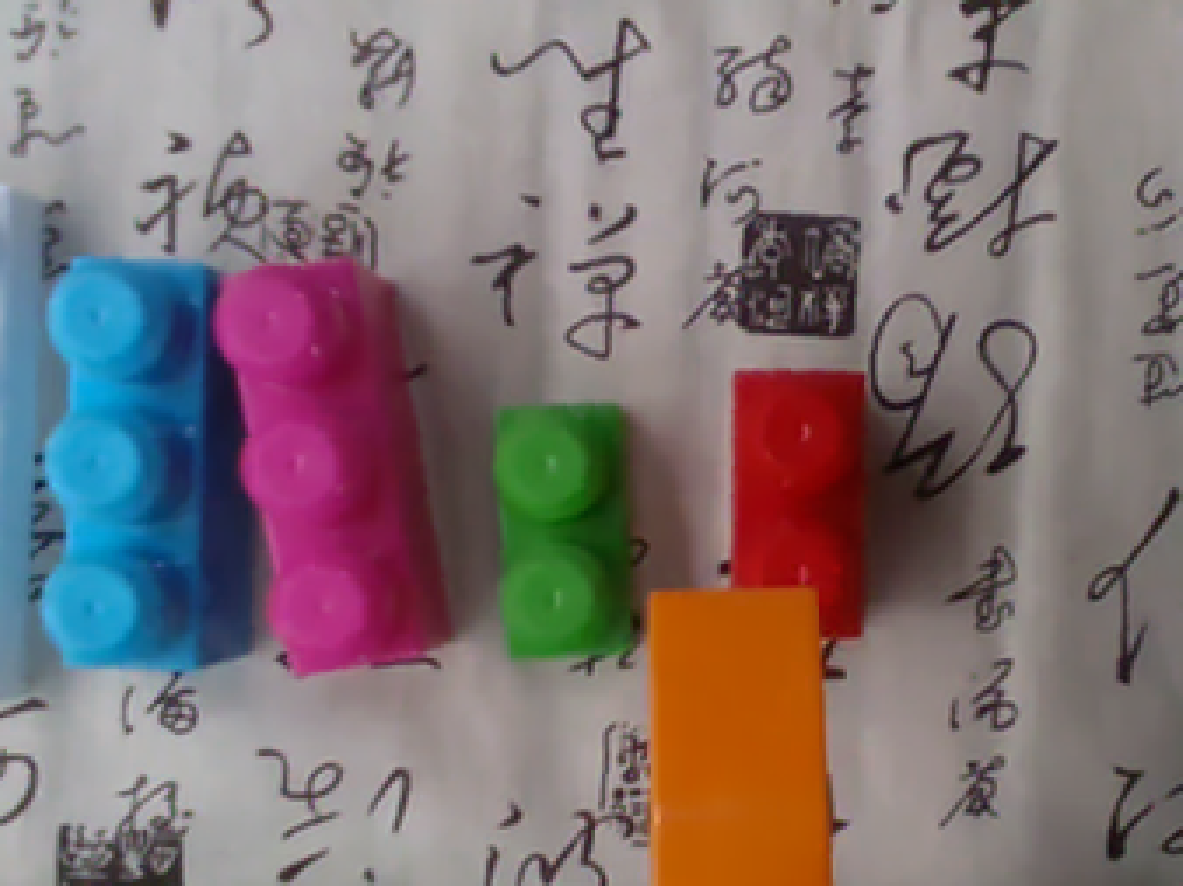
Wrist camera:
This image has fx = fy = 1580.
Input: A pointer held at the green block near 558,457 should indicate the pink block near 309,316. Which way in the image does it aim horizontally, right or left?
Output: left
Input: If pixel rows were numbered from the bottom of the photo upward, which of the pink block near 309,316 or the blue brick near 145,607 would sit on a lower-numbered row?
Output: the blue brick
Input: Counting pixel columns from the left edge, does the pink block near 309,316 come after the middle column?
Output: no
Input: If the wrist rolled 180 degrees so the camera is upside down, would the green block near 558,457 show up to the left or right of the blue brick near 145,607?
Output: left
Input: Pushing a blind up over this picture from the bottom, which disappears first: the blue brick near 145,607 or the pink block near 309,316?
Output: the blue brick
